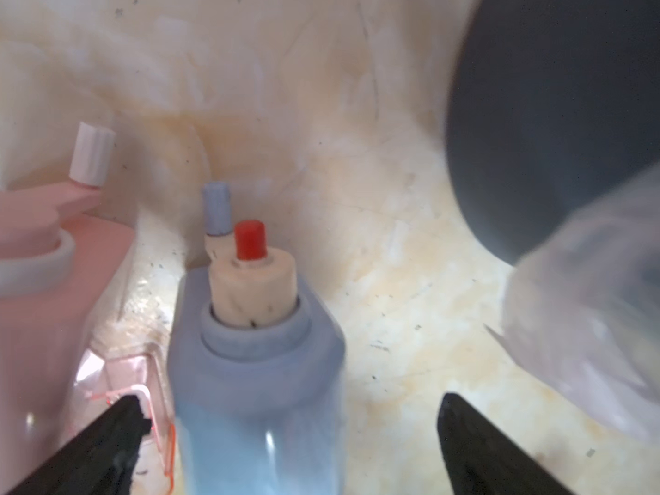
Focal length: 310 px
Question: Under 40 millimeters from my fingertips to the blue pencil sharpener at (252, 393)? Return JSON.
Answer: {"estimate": true}

